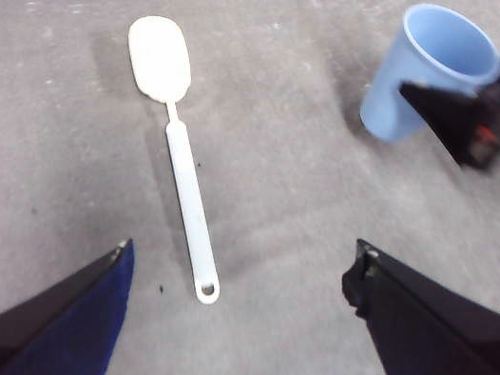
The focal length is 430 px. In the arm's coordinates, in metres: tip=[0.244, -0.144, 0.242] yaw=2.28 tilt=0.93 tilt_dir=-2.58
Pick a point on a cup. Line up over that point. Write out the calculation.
Cup: at (427, 68)
Where the gripper would land: (183, 366)
Gap right in the image: about 0.167 m
Gap up in the image: about 0.203 m
Image right, in the arm's axes = (cos(yaw), sin(yaw)) = (cos(2.28), sin(2.28)) = (-0.651, 0.759)
Image up, in the arm's axes = (-sin(yaw), cos(yaw)) = (-0.759, -0.651)
Move = gap right * image right + gap up * image up = 0.167 * (-0.651, 0.759) + 0.203 * (-0.759, -0.651) = (-0.263, -0.005) m
Goal = tip + move = (0.244, -0.144) + (-0.263, -0.005) = (-0.019, -0.149) m
Length of the move = sqrt((-0.263)^2 + (-0.005)^2) = 0.263 m
Lined up already (within 0.02 m)? 0.263 >= 0.02, so no
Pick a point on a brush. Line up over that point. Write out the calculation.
Brush: at (182, 168)
Where the gripper would land: (183, 366)
Gap right in the image: about -0.015 m
Gap up in the image: about 0.156 m
Image right, in the arm's axes = (cos(yaw), sin(yaw)) = (cos(2.28), sin(2.28)) = (-0.651, 0.759)
Image up, in the arm's axes = (-sin(yaw), cos(yaw)) = (-0.759, -0.651)
Move = gap right * image right + gap up * image up = -0.015 * (-0.651, 0.759) + 0.156 * (-0.759, -0.651) = (-0.109, -0.113) m
Goal = tip + move = (0.244, -0.144) + (-0.109, -0.113) = (0.135, -0.257) m
Length of the move = sqrt((-0.109)^2 + (-0.113)^2) = 0.157 m
Lined up already (within 0.02 m)? 0.157 >= 0.02, so no
